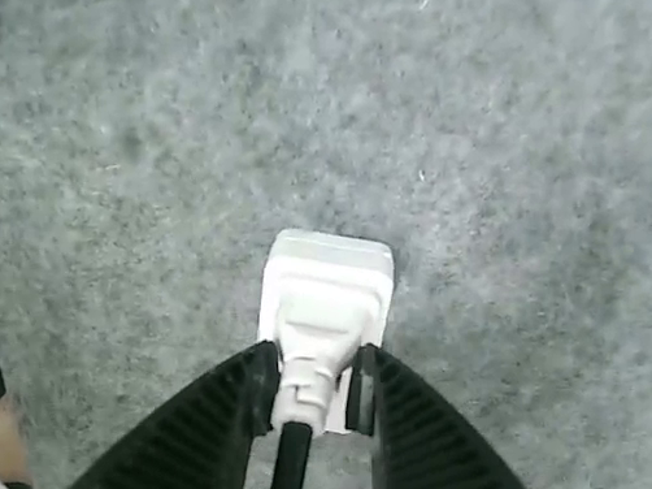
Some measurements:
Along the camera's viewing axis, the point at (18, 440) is 17 centimetres out.
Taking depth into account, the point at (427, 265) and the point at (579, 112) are 5 centimetres apart.
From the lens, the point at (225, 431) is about 10 centimetres away.
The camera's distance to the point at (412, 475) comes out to 9 centimetres.
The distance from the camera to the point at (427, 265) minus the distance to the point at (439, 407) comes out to 5 centimetres.
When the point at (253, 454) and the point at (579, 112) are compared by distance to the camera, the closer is the point at (579, 112).
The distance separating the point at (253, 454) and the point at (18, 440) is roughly 7 centimetres.
